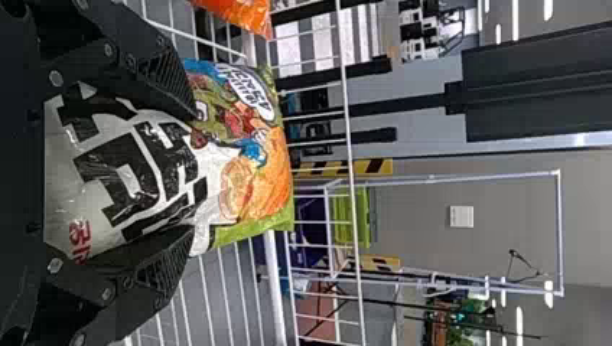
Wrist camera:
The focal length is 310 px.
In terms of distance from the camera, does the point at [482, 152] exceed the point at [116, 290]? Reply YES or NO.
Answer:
YES.
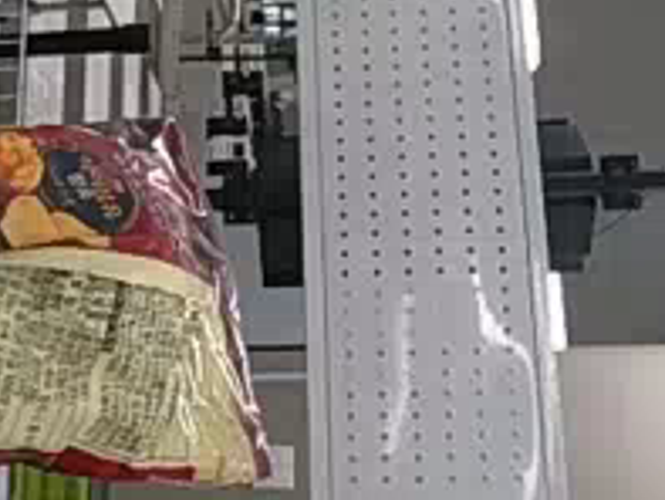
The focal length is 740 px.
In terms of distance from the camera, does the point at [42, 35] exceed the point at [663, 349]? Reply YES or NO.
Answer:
NO.
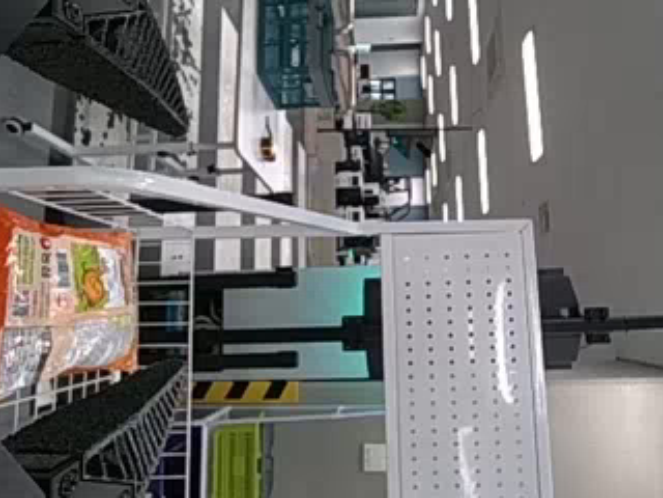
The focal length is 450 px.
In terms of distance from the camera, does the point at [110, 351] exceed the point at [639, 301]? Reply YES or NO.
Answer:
NO.
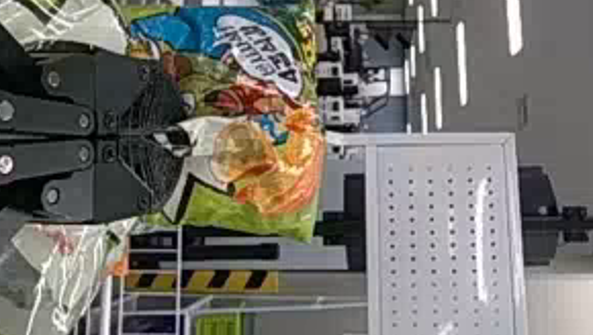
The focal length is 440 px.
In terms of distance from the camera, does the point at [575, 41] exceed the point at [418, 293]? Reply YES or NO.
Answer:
YES.
